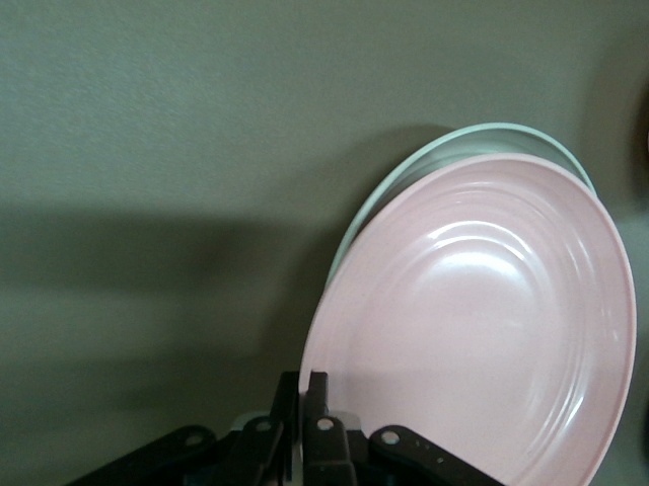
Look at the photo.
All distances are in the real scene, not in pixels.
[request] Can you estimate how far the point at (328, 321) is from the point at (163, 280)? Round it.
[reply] 3 inches.
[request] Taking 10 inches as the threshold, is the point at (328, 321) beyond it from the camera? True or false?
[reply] False.
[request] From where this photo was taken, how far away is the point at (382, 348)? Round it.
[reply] 7 inches.
